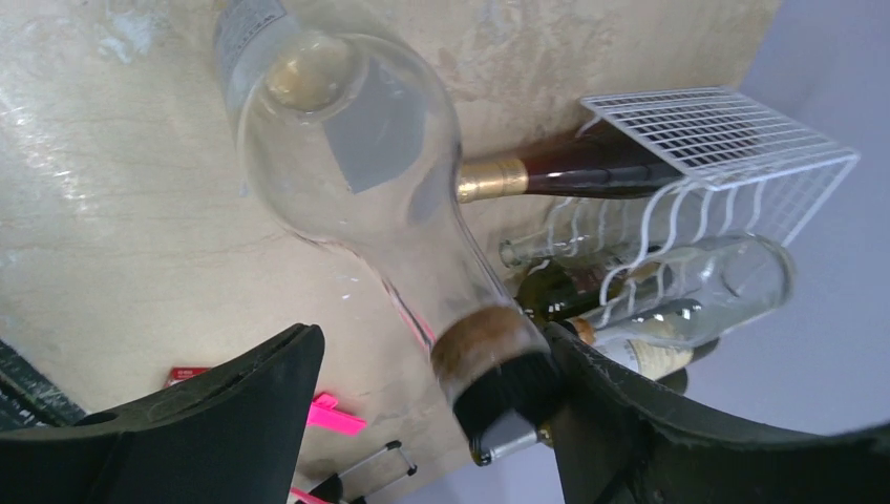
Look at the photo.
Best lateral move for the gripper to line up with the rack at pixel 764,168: right.
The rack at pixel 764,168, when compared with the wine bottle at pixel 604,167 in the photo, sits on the right.
